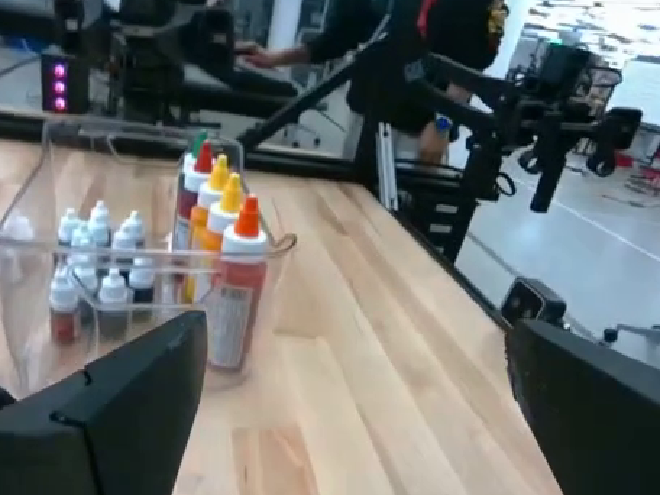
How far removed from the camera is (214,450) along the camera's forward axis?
8.99 inches

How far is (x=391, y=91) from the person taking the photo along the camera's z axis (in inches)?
29.77

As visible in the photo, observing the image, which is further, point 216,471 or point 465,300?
point 465,300

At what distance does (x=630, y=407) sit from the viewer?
7.1 cm

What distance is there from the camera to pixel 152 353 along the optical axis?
78 millimetres

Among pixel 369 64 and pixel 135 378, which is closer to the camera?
pixel 135 378

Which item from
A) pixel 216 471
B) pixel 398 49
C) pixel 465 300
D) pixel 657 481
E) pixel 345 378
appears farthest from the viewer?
pixel 398 49

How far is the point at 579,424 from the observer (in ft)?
0.267

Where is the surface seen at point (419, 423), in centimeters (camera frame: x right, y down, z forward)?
(5.2, 10.3, 27.4)

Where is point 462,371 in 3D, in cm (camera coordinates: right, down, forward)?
(9.0, 8.5, 32.2)

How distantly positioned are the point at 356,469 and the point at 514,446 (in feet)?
0.335

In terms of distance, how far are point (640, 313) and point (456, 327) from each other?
179.3 cm

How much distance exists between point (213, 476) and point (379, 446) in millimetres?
90

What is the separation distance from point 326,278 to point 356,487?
0.173m

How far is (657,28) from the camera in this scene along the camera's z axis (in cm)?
255.6

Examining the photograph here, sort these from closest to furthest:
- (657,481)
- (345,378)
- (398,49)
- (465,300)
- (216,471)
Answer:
(657,481), (216,471), (345,378), (465,300), (398,49)

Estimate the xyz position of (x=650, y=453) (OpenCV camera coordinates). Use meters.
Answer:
(0.046, 0.030, 0.067)

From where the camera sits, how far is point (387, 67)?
0.743m

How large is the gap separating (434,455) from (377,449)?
33 mm

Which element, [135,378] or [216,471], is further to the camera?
[216,471]

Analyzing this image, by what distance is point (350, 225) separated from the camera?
46.6 cm

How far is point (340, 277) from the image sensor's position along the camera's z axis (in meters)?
0.381
